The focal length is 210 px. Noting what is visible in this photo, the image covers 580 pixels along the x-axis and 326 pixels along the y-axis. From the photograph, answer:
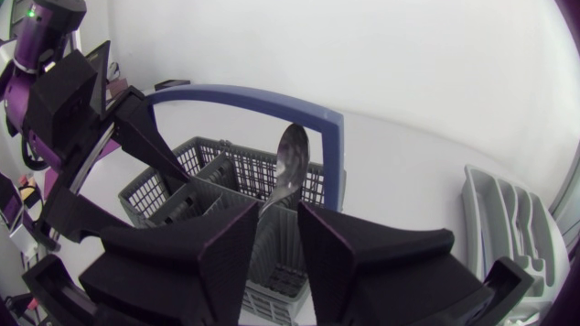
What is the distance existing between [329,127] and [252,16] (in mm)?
786

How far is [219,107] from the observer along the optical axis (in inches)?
28.55

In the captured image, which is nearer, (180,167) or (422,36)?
(180,167)

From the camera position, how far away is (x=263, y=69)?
764mm

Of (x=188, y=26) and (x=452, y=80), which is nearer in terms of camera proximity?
(x=452, y=80)

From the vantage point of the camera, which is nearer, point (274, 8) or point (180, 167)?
point (180, 167)

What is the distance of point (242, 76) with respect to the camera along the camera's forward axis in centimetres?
83.0

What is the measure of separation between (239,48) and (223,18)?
170mm

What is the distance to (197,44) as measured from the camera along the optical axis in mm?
857

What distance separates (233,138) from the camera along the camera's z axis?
0.522 m

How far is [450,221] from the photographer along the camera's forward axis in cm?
28.3

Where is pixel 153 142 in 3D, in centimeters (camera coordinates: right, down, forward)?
(-11.2, -1.6, 14.4)

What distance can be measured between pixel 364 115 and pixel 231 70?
0.599 meters

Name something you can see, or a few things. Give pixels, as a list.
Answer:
- basket [194, 171]
- shiny metal spoon [291, 157]

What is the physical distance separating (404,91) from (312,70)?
32.1 centimetres

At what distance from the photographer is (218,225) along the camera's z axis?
0.199 ft

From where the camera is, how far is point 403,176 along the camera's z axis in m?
0.394

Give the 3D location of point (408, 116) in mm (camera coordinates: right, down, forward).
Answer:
(384, -143, 582)
